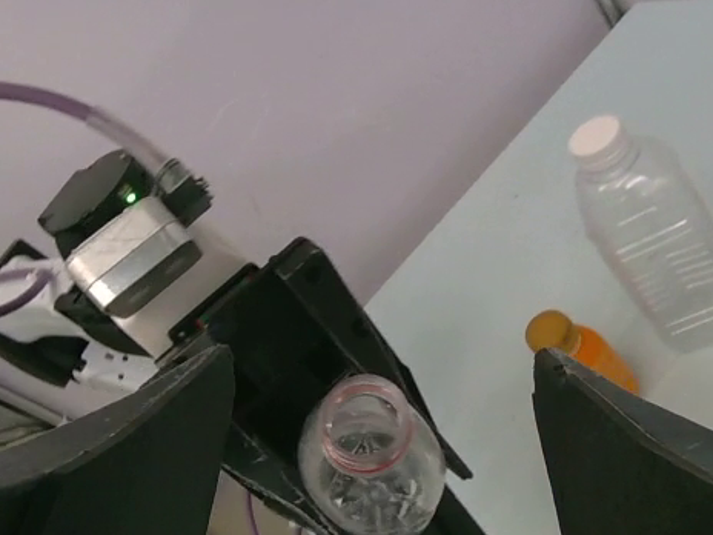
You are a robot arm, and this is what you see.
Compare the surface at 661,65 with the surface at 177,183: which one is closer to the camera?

The surface at 177,183

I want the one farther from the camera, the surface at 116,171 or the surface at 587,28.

The surface at 587,28

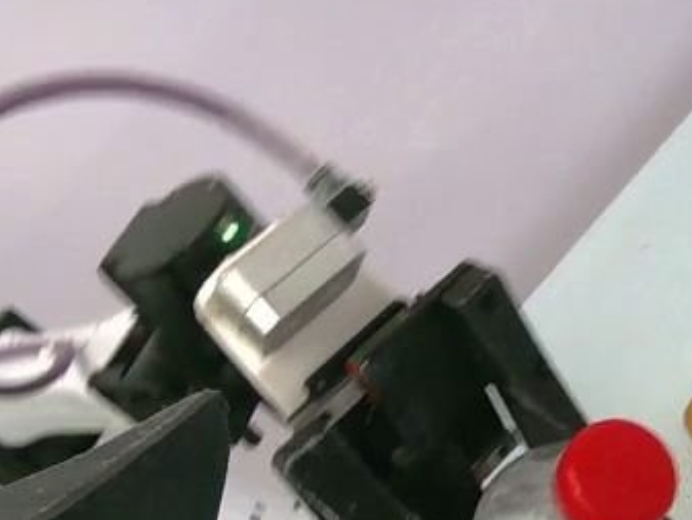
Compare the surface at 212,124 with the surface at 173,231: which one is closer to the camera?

The surface at 173,231

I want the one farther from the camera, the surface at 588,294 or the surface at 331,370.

The surface at 588,294

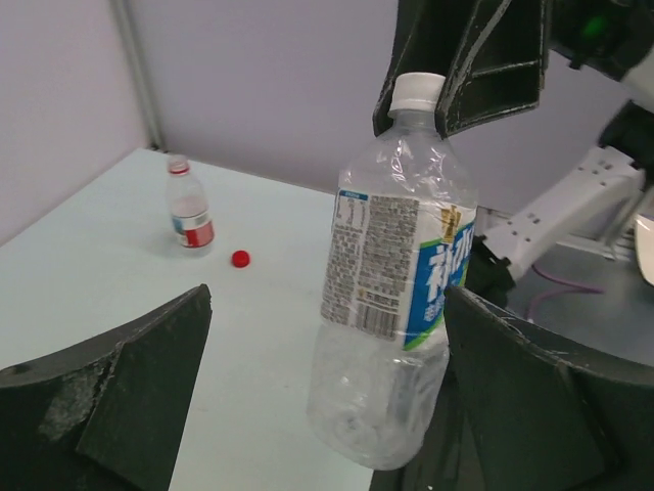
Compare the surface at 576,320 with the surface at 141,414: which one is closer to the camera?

The surface at 141,414

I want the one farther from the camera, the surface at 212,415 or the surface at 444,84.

The surface at 212,415

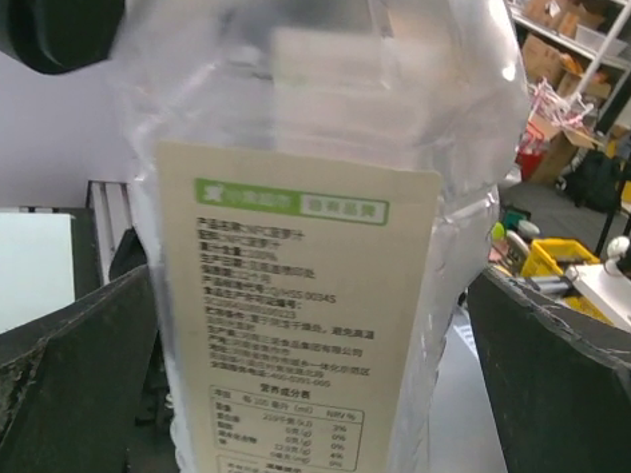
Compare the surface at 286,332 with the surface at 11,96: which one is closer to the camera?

The surface at 286,332

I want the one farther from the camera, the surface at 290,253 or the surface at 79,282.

The surface at 79,282

